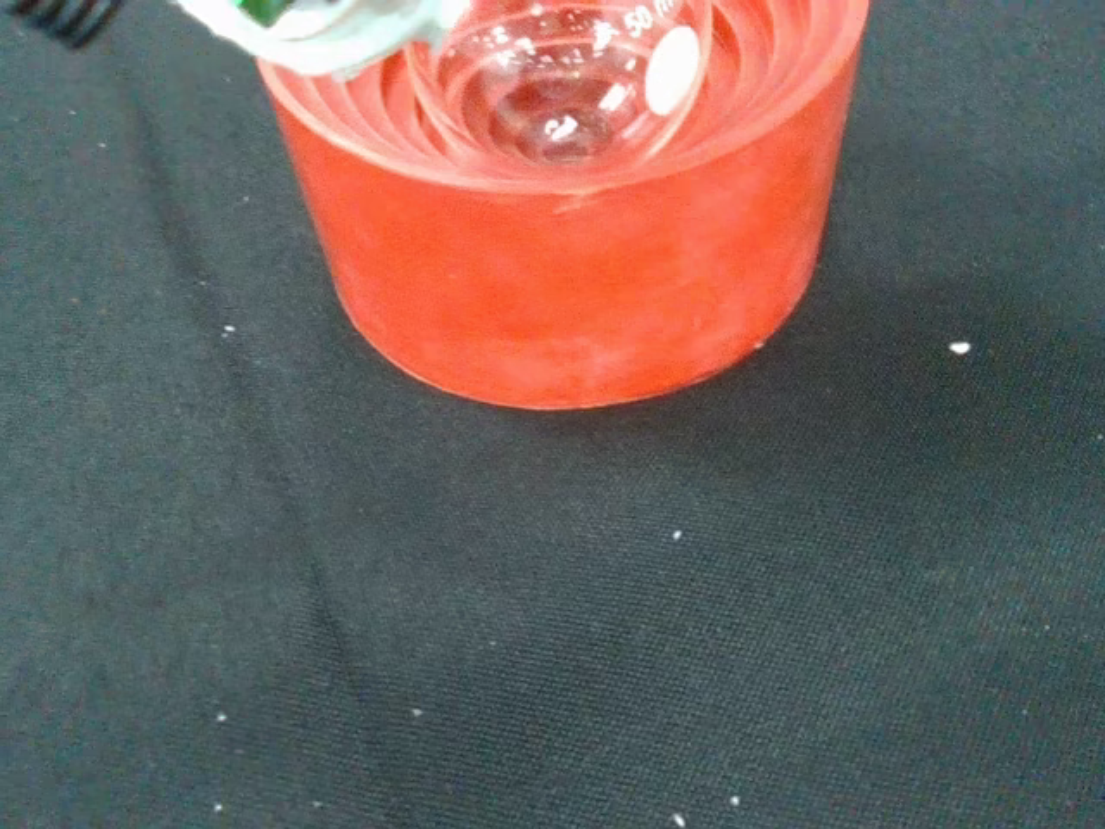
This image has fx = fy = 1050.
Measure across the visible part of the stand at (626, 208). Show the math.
Physical span: about 8.2 cm
Edge pixels: (326, 249), (832, 180)
Span in the image = sqrt((832 - 326)^2 + (249 - 180)^2) = 511 px
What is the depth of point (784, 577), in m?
0.154
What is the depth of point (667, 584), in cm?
15.4
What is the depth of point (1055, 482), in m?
0.160
